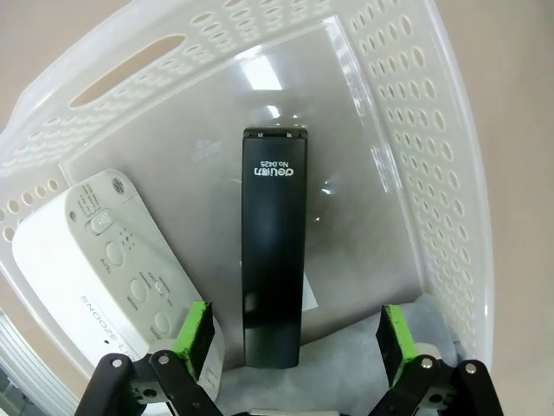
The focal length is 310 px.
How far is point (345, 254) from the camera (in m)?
0.191
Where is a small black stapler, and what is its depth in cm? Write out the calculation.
Location: (273, 251)
Opposite edges: (241, 247), (304, 248)
Size in pixels = sqrt((304 - 241)^2 + (248 - 247)^2) = 63 px
Real size ≈ 2.9 cm
Distance from the camera = focal length * real size / size in pixels = 310 * 2.9 / 63 = 14.3 cm
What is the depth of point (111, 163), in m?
0.172
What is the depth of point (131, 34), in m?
0.084
